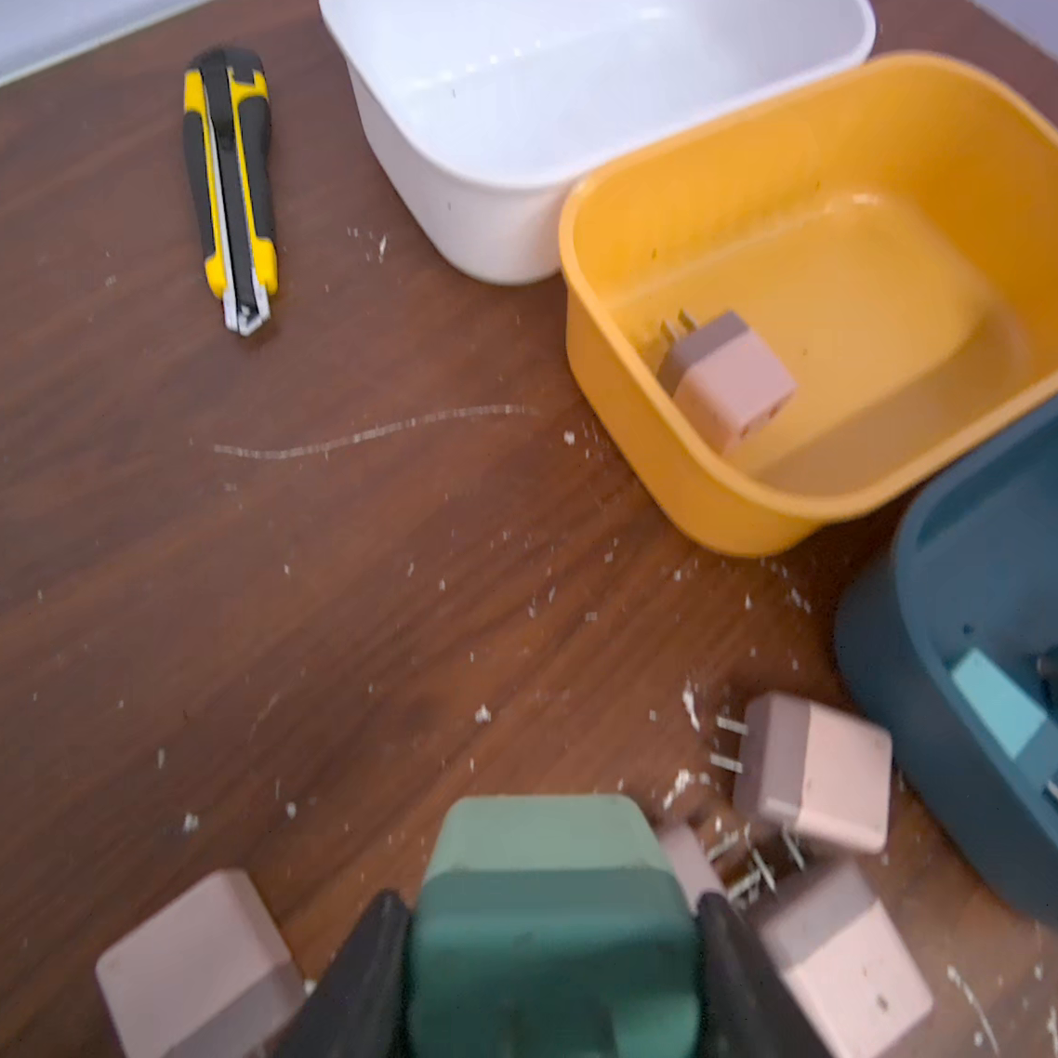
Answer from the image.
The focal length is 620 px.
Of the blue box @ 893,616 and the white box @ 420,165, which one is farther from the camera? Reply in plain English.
From the camera's viewpoint, the farther of the white box @ 420,165 and the blue box @ 893,616 is the white box.
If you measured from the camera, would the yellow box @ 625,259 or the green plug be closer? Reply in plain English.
Between the yellow box @ 625,259 and the green plug, the one that comes first in depth is the green plug.
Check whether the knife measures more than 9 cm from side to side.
No.
